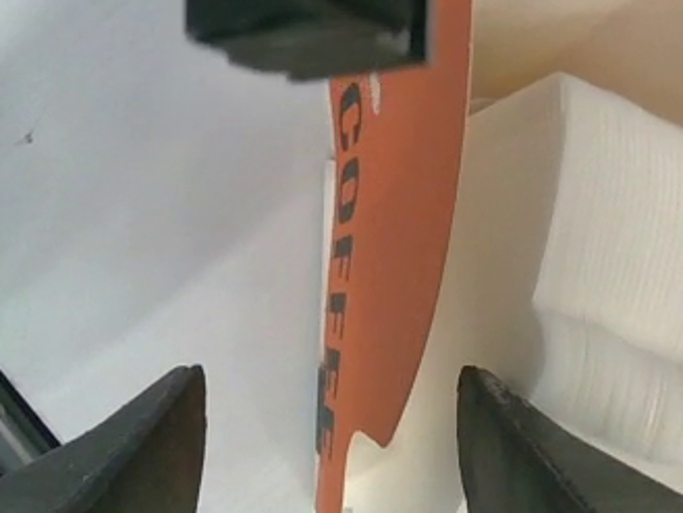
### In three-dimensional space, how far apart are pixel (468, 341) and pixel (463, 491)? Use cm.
2.7 centimetres

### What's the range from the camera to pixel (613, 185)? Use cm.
13.5 centimetres

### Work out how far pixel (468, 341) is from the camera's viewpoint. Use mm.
149 millimetres

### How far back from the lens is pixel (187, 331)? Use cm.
24.0 centimetres

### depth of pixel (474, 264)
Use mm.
146 millimetres

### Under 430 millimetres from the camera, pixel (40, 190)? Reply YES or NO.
YES

